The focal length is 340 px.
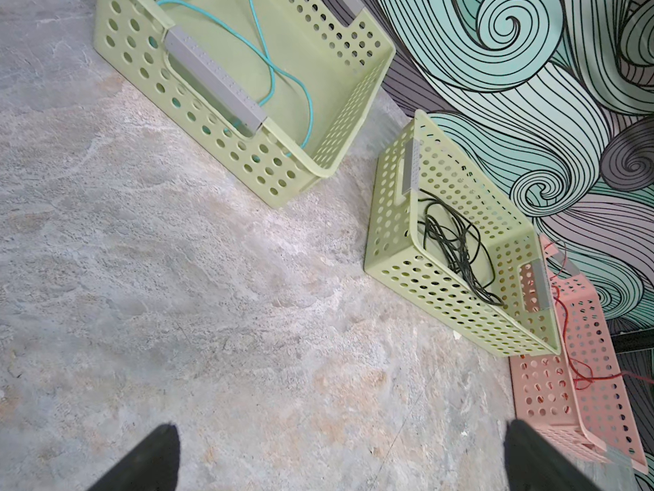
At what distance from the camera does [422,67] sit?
0.569 metres

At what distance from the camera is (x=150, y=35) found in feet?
0.814

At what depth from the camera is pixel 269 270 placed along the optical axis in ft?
1.011

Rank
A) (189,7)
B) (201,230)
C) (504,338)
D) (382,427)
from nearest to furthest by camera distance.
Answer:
(201,230) → (382,427) → (189,7) → (504,338)

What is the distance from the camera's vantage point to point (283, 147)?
0.897 ft

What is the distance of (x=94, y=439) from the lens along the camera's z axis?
0.662ft

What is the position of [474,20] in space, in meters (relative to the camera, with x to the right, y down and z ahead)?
(0.224, -0.318, 0.501)

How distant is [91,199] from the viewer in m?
0.245

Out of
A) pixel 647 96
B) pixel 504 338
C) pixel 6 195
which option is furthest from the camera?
pixel 647 96

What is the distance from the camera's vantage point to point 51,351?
20.5 centimetres

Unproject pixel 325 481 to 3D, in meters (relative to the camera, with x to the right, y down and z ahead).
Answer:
(-0.001, 0.174, 0.271)

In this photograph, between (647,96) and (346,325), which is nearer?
(346,325)

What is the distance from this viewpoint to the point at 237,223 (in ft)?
1.007

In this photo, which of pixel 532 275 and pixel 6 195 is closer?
pixel 6 195

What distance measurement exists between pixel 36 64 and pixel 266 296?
0.234 meters

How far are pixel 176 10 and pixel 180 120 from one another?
0.134 metres

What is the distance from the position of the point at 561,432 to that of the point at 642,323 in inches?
23.37

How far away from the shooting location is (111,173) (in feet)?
0.851

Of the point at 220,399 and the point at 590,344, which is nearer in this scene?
the point at 220,399

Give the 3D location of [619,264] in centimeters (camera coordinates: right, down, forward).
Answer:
(63.4, 3.9, 71.0)

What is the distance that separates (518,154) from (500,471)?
488mm

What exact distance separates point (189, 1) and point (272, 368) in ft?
1.175

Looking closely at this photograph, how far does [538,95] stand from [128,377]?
65.0cm
